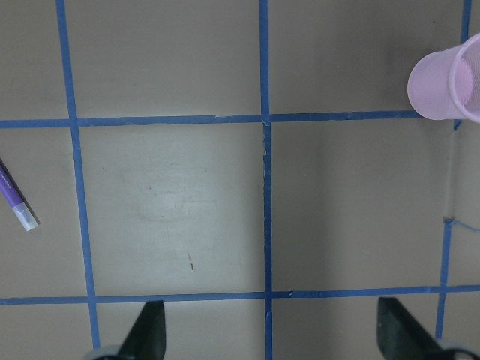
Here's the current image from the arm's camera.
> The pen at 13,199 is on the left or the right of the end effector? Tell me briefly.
The lateral correction needed for the pen at 13,199 is to the left.
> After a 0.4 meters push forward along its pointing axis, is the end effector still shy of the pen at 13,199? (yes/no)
no
